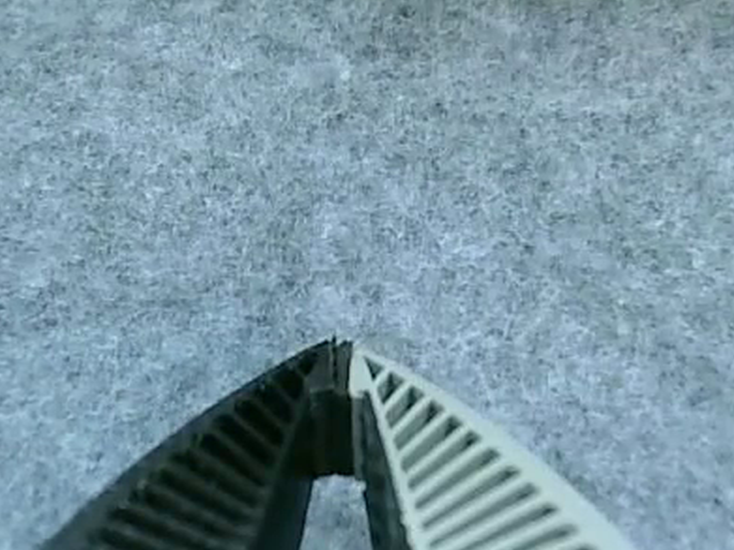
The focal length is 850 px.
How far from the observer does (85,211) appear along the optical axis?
0.478ft

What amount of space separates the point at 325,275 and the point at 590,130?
51 mm

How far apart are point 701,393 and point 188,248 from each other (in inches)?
3.44

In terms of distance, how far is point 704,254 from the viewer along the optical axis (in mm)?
138

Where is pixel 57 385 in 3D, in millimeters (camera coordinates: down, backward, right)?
(18, -142, -51)

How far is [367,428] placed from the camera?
0.375 feet

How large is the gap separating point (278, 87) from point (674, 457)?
3.52 inches

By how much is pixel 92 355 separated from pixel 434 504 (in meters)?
0.072

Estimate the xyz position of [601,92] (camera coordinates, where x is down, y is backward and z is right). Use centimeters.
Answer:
(-3.1, -14.2, 4.0)

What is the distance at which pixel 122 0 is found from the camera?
149mm

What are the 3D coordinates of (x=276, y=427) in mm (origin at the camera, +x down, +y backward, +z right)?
(20, -113, -12)

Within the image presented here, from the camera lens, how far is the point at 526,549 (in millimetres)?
88

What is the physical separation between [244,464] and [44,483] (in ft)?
0.175

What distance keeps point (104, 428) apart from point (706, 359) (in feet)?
0.323

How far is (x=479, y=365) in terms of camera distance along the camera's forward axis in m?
0.139

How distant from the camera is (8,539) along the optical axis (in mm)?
140

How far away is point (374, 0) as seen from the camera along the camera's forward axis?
0.480 feet

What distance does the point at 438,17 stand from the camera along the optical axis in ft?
0.477
